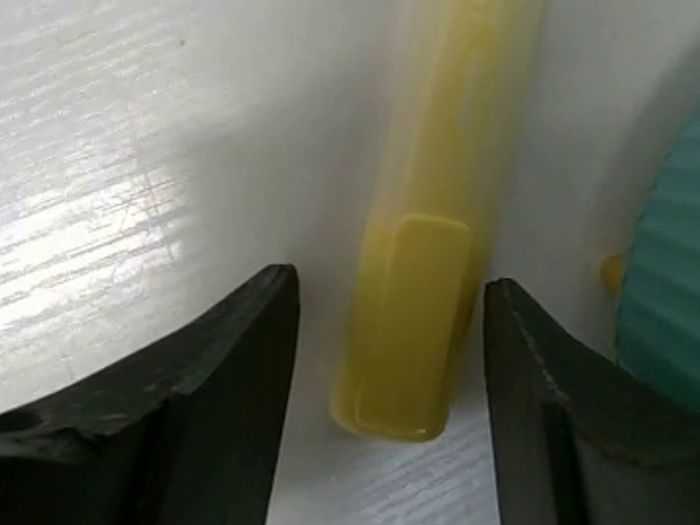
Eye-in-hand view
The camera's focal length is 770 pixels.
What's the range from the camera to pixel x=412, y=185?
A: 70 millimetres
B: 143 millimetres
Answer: B
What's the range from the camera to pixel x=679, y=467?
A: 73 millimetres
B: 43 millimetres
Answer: B
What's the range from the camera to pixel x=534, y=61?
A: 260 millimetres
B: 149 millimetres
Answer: B
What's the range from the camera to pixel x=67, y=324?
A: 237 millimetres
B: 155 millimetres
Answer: B
